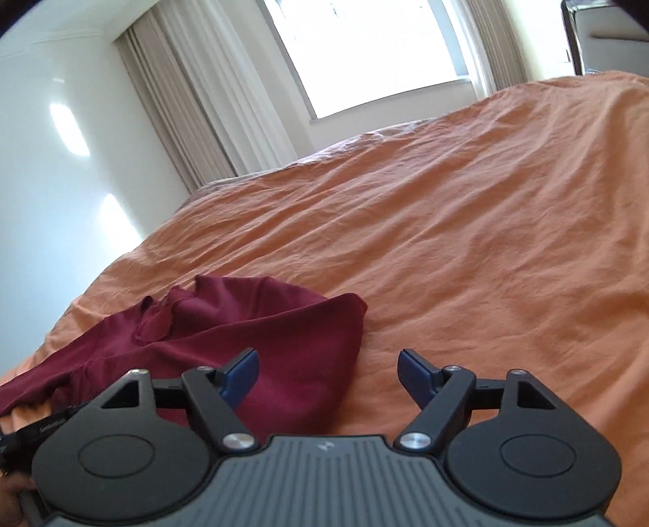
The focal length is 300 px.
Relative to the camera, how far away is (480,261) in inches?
8.79

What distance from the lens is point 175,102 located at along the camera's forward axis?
209.6 centimetres

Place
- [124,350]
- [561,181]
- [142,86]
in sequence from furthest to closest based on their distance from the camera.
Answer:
[142,86] > [124,350] > [561,181]

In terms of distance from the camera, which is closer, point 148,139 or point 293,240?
point 293,240

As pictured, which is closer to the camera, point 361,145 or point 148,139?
point 361,145

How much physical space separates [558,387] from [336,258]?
0.230 meters

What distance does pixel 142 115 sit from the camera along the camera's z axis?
6.727 feet

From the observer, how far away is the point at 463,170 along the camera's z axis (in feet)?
1.137

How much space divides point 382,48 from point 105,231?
9.294 ft

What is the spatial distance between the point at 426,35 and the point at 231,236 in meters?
3.024

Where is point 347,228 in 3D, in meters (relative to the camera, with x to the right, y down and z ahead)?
(0.022, -0.064, 0.339)

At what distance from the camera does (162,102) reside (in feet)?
6.817

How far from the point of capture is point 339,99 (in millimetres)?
2429

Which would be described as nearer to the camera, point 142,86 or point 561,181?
point 561,181

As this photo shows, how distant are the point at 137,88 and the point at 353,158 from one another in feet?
9.311

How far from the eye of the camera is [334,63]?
7.494 ft

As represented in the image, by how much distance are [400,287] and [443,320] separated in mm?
53

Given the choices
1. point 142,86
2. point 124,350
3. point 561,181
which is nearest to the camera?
point 561,181

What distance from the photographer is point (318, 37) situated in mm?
2153

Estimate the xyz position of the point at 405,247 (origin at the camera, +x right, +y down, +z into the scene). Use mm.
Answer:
(74, -34, 277)

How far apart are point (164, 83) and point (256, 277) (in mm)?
2839

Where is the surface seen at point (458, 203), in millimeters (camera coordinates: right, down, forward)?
(141, -87, 296)

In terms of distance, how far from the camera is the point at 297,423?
158 mm
